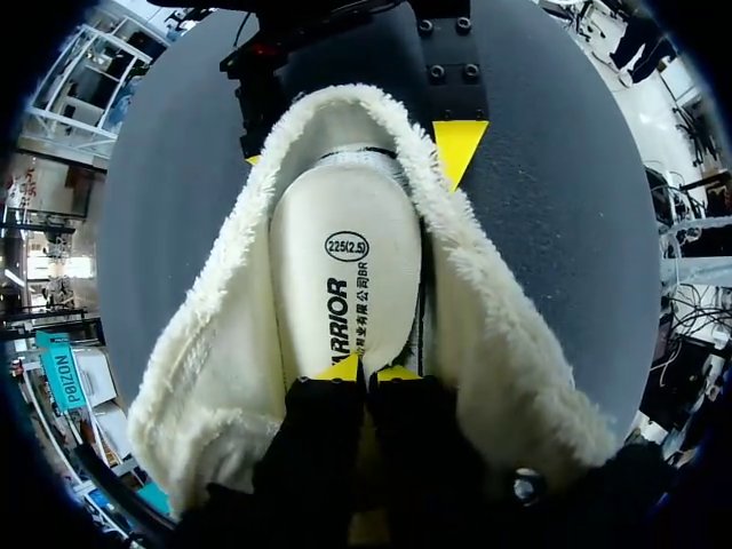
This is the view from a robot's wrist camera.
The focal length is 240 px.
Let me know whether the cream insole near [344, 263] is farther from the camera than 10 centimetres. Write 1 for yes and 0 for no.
0
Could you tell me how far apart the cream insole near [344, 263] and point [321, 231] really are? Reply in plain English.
The Euclidean distance from the cream insole near [344, 263] to point [321, 231] measures 1.3 centimetres.
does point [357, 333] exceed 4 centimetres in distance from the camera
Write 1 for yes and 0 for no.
1
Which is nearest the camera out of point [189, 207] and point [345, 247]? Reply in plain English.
Between point [189, 207] and point [345, 247], the one that comes first in depth is point [345, 247].
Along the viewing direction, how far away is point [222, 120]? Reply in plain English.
The estimated depth of point [222, 120] from the camera is 13.5 centimetres.
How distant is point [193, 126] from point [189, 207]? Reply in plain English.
Measured point to point, point [189, 207] and point [193, 126] are 8.3 centimetres apart.
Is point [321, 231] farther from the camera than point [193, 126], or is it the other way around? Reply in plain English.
Between point [321, 231] and point [193, 126], the more distant from the lens is point [193, 126].
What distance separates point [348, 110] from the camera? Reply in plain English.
Measured from the camera, point [348, 110] is 7.4 centimetres away.
